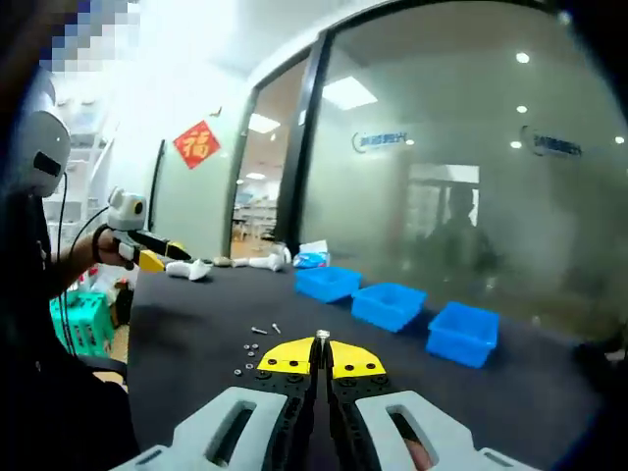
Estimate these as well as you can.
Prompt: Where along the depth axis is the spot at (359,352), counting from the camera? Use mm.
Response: 89

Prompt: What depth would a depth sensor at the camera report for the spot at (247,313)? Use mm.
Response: 364

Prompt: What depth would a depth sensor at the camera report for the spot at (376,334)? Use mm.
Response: 346

